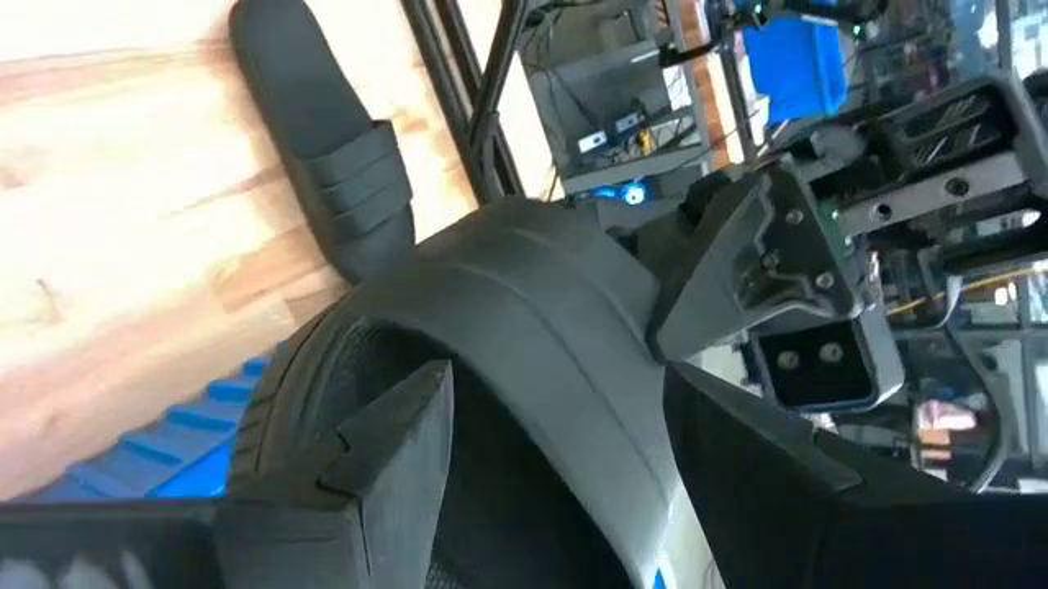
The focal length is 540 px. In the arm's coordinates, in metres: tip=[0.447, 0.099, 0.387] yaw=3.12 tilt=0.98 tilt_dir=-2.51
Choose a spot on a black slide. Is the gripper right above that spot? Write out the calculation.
Black slide: at (339, 154)
Where the gripper would land: (106, 379)
Error right in the picture ≈ 0.128 m
Error up in the picture ≈ 0.185 m
Picture right, in the arm's axes = (cos(yaw), sin(yaw)) = (cos(3.12), sin(3.12)) = (-1.000, 0.022)
Picture up, in the arm's axes = (-sin(yaw), cos(yaw)) = (-0.022, -1.000)
Move = error right × picture right + error up × picture up = 0.128 × (-1.000, 0.022) + 0.185 × (-0.022, -1.000) = (-0.132, -0.182) m
New position = tip + move = (0.447, 0.099) + (-0.132, -0.182) = (0.315, -0.083) m
Distance to move = √((-0.132)² + (-0.182)²) = 0.225 m
Lined up (within 0.02 m)? 0.225 ≥ 0.02, so no
